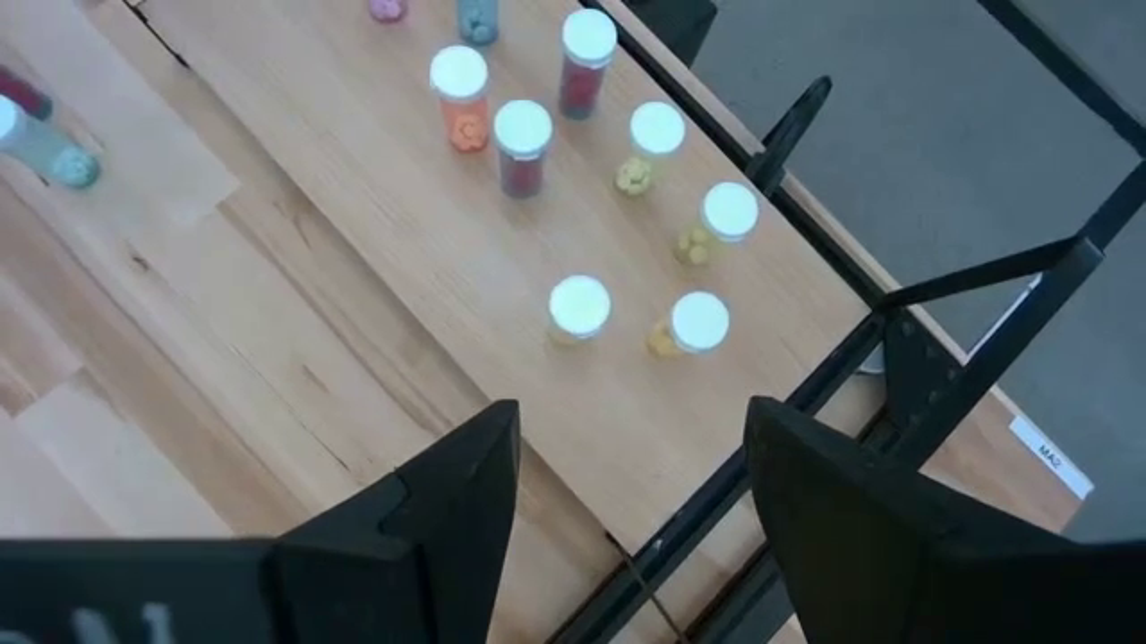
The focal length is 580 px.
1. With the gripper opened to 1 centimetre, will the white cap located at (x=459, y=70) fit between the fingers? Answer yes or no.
no
